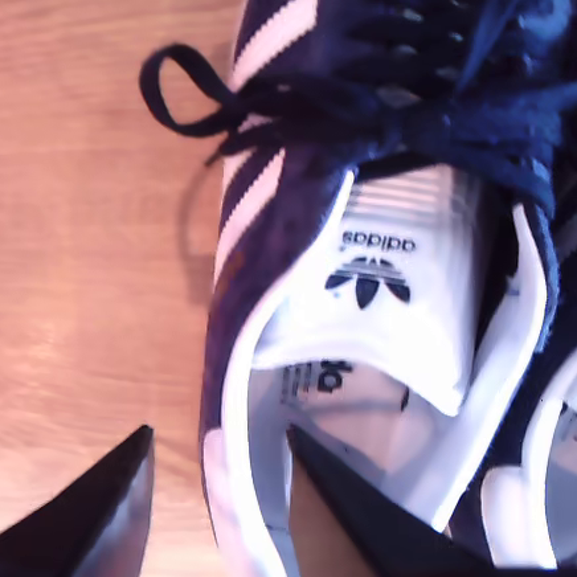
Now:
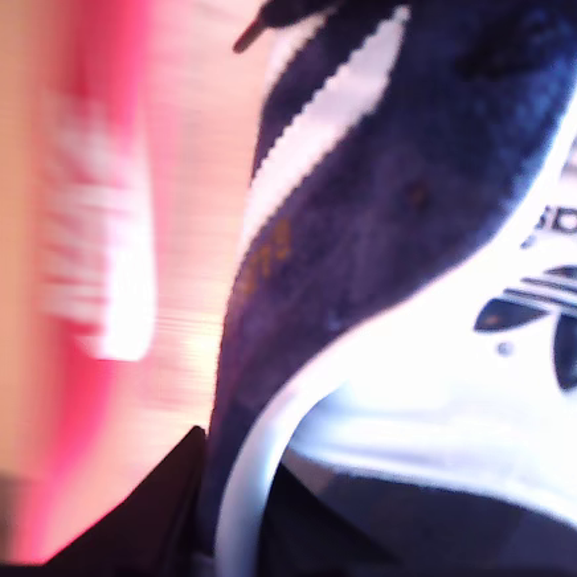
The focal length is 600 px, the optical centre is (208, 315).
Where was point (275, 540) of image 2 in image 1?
on the gripper
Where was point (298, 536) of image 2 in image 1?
on the gripper
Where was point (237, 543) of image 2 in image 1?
moved
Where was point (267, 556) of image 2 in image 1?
on the gripper
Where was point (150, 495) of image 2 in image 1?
on the gripper
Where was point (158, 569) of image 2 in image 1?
on the gripper
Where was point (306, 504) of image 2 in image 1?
on the gripper
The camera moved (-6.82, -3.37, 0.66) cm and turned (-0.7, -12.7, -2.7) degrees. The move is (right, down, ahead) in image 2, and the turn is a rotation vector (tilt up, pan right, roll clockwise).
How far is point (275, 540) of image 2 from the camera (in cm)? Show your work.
Match in image 1: it moves with the camera, so can't triangulate
Depth by eye ≈ 8.5 cm
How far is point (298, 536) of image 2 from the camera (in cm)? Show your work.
Match in image 1: it moves with the camera, so can't triangulate
Depth by eye ≈ 8.5 cm
